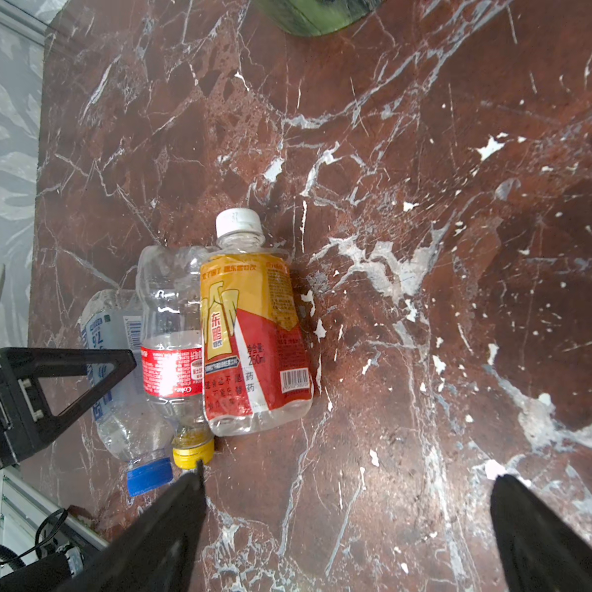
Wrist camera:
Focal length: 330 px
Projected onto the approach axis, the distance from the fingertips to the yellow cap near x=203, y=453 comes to 12cm.
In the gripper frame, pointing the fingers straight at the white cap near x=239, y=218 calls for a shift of 7cm left and 3cm up.
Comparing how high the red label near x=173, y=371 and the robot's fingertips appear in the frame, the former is higher.
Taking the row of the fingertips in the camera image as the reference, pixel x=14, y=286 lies above it.
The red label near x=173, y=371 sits 18cm from the gripper's fingertips.
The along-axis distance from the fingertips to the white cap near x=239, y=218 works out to 16cm.
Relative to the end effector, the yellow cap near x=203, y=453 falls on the left.
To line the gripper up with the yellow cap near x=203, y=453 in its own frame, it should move 11cm left and 13cm down.
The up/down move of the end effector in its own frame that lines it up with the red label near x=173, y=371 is 6cm down.
